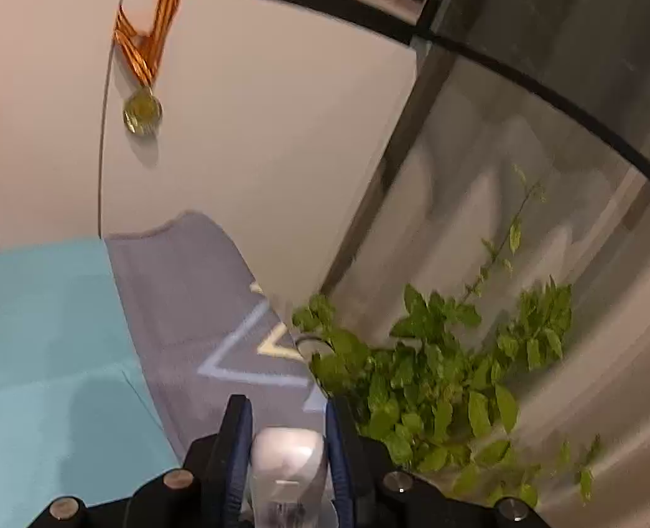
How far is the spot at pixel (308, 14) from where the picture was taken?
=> Estimated at 50.1 centimeters.
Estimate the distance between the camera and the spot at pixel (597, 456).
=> The depth is 46.0 centimeters.
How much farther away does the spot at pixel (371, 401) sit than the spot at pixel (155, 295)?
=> Something like 12.3 centimeters.
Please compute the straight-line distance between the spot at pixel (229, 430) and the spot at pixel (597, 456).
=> Best guess: 66.8 centimeters.
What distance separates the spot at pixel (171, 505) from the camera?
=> Roughly 6.0 centimeters from the viewpoint.
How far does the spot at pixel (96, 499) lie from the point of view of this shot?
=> Somewhere near 19.8 centimeters.
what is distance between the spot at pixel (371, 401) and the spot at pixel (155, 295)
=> Straight line: 31.3 centimeters.
